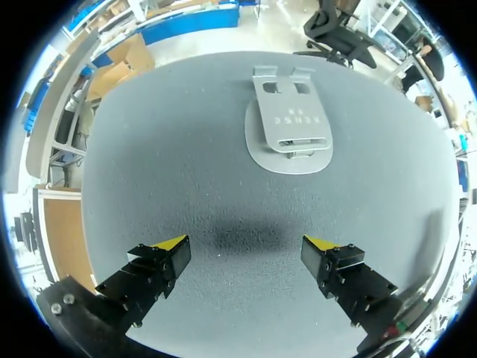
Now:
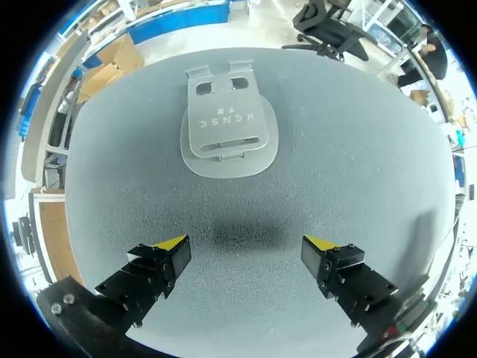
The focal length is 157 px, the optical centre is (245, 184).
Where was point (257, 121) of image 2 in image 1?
[322, 124]
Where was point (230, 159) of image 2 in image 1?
[297, 157]
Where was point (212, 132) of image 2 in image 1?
[287, 129]
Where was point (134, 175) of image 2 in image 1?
[187, 168]
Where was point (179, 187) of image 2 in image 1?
[246, 182]
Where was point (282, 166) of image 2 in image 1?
[337, 166]
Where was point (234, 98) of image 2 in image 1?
[300, 101]
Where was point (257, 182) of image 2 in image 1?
[318, 179]
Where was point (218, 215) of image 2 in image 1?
[285, 210]
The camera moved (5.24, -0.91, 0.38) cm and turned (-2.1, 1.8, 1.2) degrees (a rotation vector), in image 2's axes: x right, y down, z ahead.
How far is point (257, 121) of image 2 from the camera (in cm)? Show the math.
Same point in image 1: (322, 124)
Lens distortion: too large to triangulate
Estimated depth ≈ 11.3 cm
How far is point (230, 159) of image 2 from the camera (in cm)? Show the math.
Same point in image 1: (297, 157)
Lens distortion: small
Corrected for the turn = (297, 157) rotated by (2.1, -1.8, -1.2) degrees = (291, 150)
Disparity in x = 291 - 230 = 61 px
Pixels from centre = 291 - 245 = 46 px
Depth = (focal length · move right - pixels from centre · move ahead) / disparity = (157 · 5.24 - 46 · 0.38) / 61 = (822.68 - 17.48) / 61 = 805.2 / 61 = 13.2 cm
